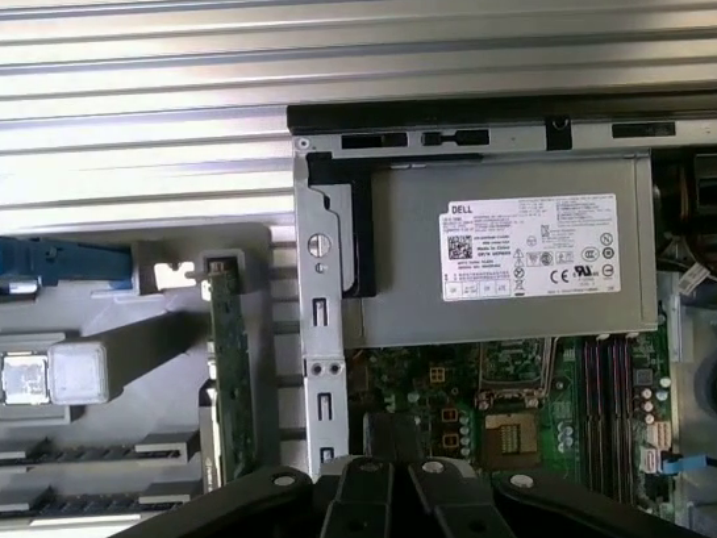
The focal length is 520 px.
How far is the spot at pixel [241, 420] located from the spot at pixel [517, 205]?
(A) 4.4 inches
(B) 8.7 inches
(B)
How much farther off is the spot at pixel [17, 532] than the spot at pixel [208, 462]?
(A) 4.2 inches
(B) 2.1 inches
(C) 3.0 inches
(C)
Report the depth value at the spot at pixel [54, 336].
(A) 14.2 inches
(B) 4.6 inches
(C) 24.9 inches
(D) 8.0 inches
(A)
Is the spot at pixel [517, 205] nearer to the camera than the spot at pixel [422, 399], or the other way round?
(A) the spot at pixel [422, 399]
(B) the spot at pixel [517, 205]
(B)
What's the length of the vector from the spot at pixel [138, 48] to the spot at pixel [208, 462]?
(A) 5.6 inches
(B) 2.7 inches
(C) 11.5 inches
(C)
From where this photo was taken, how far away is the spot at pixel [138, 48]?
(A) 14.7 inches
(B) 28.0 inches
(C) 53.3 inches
(A)
